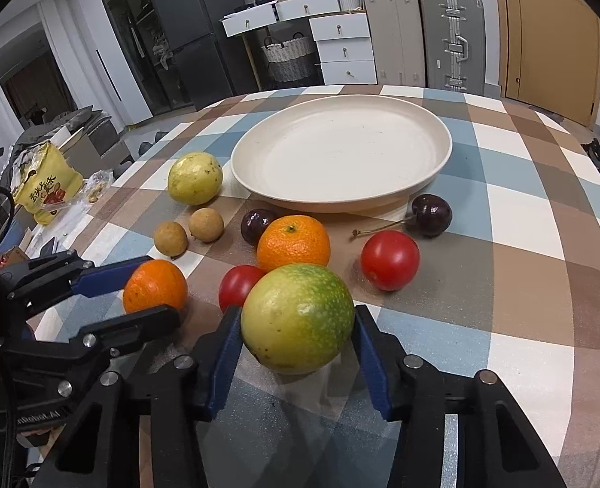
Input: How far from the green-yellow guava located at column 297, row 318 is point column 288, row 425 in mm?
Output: 61
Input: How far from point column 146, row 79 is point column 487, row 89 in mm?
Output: 3079
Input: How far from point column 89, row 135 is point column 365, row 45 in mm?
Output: 1760
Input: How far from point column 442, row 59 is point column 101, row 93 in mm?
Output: 3590
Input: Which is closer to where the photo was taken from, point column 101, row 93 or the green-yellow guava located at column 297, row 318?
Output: green-yellow guava located at column 297, row 318
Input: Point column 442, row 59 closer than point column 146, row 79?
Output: Yes
